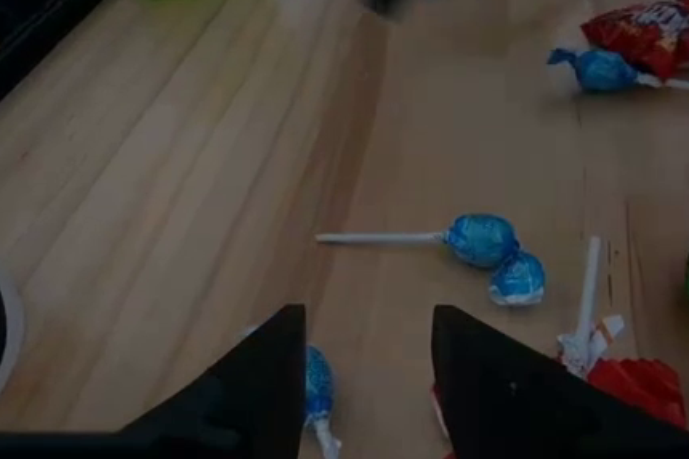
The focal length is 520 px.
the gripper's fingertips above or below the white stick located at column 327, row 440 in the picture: above
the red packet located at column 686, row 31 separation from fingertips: 23.0 centimetres
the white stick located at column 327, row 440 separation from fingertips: 6.7 centimetres
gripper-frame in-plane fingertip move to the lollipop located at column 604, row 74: right 11.7 centimetres and up 4.7 centimetres
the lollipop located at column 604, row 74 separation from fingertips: 19.9 centimetres
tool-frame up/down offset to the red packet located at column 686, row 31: up 6.6 centimetres
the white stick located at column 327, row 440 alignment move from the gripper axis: left 1.1 centimetres and down 5.7 centimetres
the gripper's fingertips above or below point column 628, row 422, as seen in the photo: above
